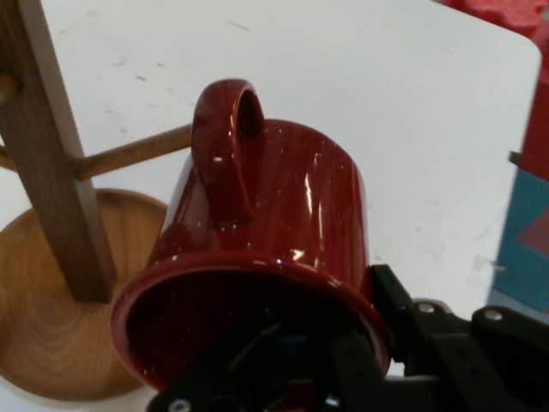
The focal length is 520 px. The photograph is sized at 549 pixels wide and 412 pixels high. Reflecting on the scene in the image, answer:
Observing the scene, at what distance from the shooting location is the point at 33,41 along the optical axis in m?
0.168

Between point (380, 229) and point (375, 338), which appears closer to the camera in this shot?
point (375, 338)

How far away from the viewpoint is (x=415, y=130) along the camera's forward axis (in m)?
0.490

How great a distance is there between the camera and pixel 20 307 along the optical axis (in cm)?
32.9

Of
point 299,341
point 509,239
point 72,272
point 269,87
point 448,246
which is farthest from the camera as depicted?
point 509,239

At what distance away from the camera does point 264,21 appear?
55.2 centimetres

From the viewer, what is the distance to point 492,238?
0.431m

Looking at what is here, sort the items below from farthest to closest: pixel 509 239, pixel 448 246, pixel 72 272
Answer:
pixel 509 239, pixel 448 246, pixel 72 272

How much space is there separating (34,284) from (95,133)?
14.7cm

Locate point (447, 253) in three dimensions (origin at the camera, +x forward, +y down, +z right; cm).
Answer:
(41.6, 3.8, 13.7)

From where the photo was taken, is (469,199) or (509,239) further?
(509,239)

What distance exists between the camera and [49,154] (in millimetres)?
210

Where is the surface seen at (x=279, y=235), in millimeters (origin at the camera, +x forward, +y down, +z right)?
(139, 8, 1)

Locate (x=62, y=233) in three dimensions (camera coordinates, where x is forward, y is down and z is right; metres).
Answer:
(0.259, 0.014, -0.106)

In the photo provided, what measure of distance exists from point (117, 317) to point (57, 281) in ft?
0.699

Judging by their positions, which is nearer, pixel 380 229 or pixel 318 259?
pixel 318 259

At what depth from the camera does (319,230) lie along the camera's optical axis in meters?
0.148

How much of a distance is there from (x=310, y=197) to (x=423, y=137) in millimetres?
357

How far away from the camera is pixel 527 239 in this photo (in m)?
0.970

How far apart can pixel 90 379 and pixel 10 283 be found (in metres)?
0.084

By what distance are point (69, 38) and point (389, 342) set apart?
458 millimetres

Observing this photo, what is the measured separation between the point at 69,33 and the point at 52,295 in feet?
0.921

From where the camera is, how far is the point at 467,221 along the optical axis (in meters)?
0.438
